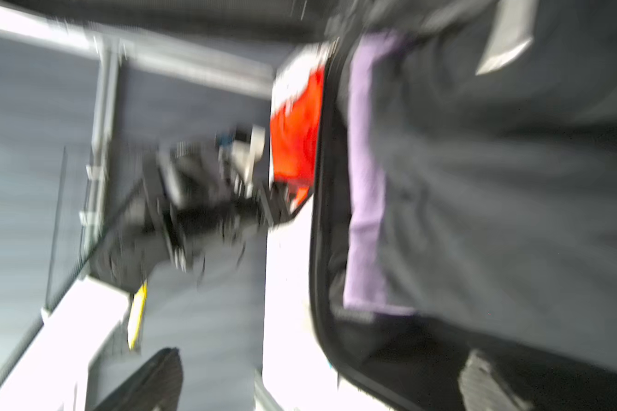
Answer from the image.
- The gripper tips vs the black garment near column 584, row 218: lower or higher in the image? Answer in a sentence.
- The gripper tips are lower in the image.
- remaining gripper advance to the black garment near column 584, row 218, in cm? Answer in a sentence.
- Measured along the approach axis, the fingertips are short of the black garment near column 584, row 218 by 6.6 centimetres.
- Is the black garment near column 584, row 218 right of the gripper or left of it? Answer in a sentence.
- Compared with the jaws, the black garment near column 584, row 218 is off to the right.
